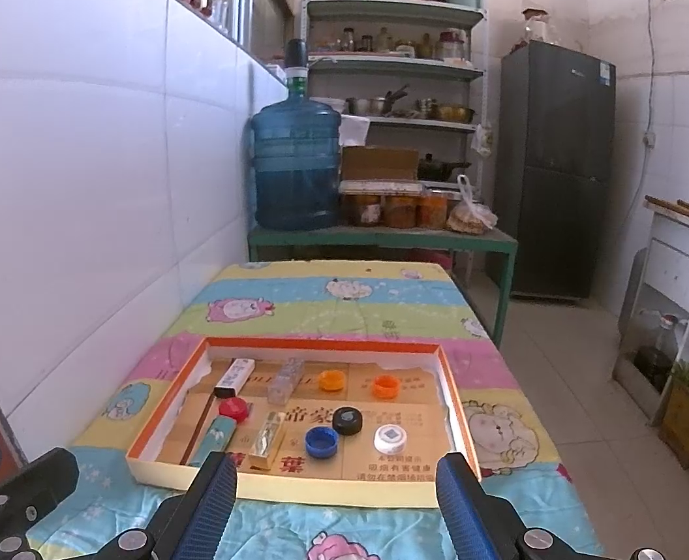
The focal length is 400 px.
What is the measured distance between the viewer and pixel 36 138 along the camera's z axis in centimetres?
29.5

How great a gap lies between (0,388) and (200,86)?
68.3 centimetres

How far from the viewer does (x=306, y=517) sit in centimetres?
27.2

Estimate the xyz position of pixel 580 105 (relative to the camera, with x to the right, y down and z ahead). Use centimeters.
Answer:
(123.1, -99.2, 174.6)

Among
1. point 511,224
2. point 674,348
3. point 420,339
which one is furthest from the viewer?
point 511,224

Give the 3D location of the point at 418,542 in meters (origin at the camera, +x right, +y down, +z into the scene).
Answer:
(0.057, 0.192, 0.250)

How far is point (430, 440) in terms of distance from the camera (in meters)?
0.36

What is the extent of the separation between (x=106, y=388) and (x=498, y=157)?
2.27 meters

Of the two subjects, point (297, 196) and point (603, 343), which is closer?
point (297, 196)

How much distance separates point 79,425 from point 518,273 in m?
2.16

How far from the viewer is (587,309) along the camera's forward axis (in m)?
2.09

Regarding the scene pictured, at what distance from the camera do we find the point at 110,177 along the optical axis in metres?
0.45

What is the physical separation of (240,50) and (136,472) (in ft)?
3.54

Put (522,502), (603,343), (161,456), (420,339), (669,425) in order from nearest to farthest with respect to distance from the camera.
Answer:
(522,502) → (161,456) → (420,339) → (669,425) → (603,343)

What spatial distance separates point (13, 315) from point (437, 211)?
1142 mm

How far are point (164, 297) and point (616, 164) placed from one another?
2.44 m

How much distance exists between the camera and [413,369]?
481 mm

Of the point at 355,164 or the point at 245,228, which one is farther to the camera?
the point at 355,164

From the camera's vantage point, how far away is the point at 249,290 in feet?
2.46

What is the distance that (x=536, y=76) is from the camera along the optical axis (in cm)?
173.2

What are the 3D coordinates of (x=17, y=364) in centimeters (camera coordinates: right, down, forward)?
(-30.2, 6.1, 27.5)

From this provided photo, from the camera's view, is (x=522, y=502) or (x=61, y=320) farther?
(x=61, y=320)

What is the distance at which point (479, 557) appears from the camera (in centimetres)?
6.8
